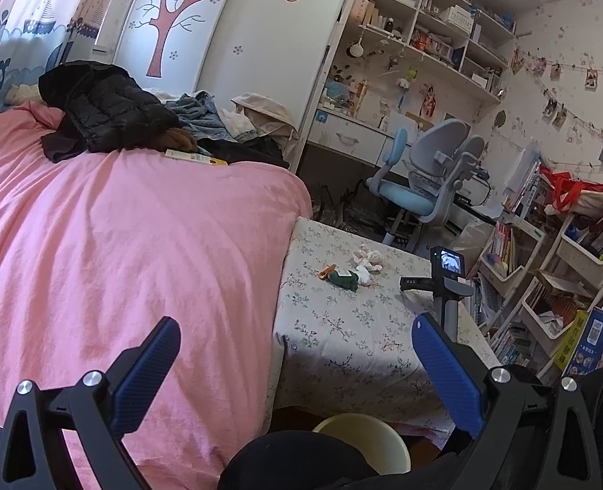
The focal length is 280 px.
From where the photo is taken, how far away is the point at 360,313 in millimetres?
502

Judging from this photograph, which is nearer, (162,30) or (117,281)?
(117,281)

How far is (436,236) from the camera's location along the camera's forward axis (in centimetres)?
147.5

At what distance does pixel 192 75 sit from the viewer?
3.970ft

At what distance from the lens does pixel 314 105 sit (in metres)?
1.306

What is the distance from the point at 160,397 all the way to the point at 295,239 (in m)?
0.520

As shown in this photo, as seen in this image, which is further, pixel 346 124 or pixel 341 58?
pixel 341 58

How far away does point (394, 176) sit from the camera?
1.508m

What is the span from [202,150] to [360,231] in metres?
1.056

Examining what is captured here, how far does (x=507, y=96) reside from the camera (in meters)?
1.377

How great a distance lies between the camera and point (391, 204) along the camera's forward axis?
6.604 feet

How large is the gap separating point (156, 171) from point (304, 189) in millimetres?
575

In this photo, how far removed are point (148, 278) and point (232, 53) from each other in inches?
53.82

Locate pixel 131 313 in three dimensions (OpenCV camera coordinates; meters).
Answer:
(-0.190, 0.078, 0.267)

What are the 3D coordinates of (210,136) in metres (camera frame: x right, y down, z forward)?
(-0.365, -0.436, 1.034)

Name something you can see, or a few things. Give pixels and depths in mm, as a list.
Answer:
- round pale yellow bin (368, 435): 482 mm
- pink bedspread (90, 252): 315 mm

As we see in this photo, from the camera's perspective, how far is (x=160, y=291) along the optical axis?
312 millimetres
